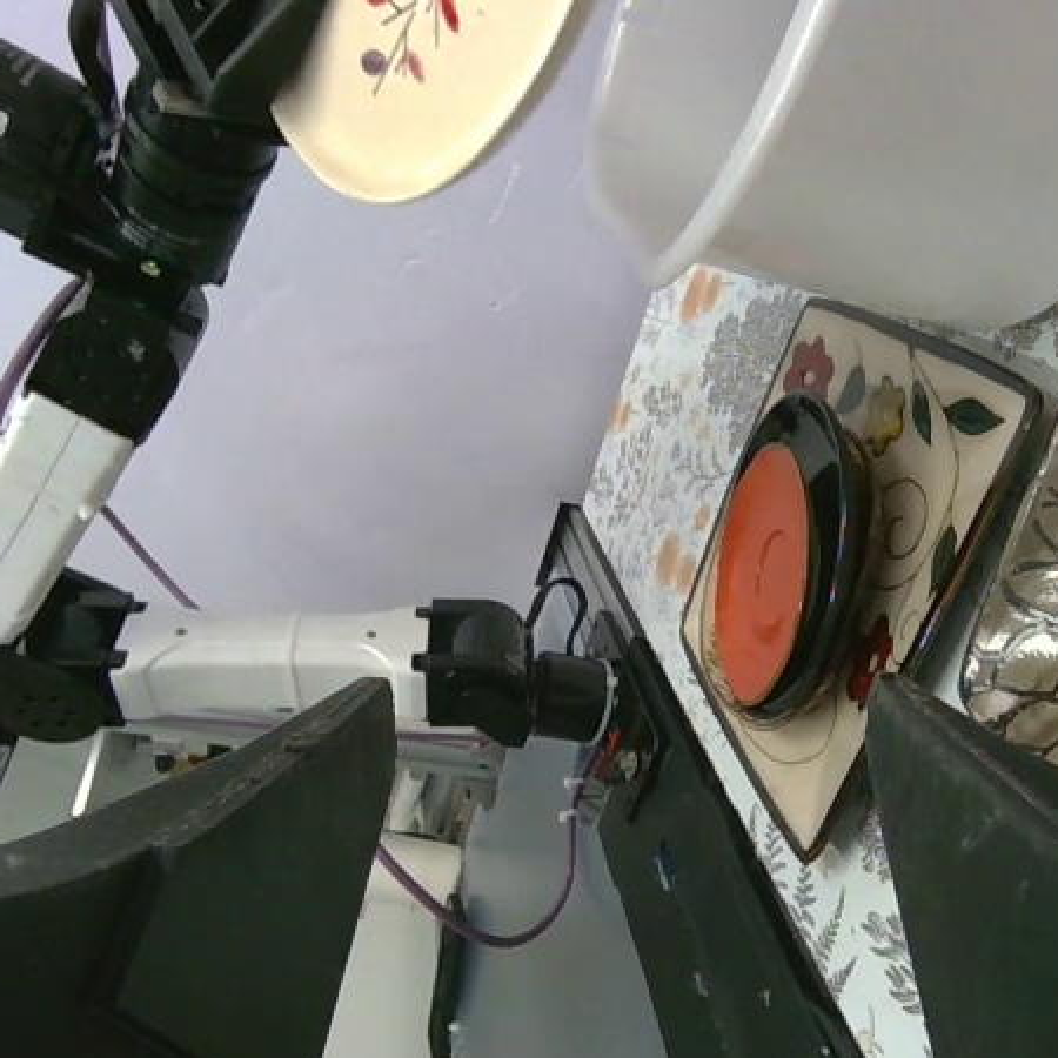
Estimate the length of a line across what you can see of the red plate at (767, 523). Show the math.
Real size ≈ 12.2 cm
Edges: (750, 704), (776, 442)
Size in pixels = √((776 - 750)² + (704 - 442)²) = 263 px
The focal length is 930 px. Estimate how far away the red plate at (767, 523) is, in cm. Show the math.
Depth = focal length × real size / size in pixels = 930 × 12.2 / 263 = 43.1 cm
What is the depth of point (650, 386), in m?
0.780
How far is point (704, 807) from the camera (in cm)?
52.1
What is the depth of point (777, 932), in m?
0.428
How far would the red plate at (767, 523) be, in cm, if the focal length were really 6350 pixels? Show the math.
Depth = focal length × real size / size in pixels = 6350 × 12.2 / 263 = 294.6 cm
